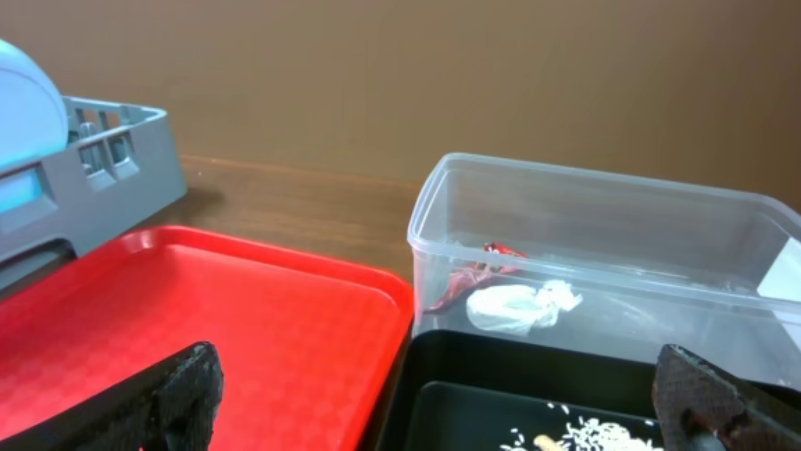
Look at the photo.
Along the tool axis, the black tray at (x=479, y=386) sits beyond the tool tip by 162 millimetres.
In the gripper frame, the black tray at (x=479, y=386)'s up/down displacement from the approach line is 180 millimetres down.
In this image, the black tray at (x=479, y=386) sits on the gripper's right.
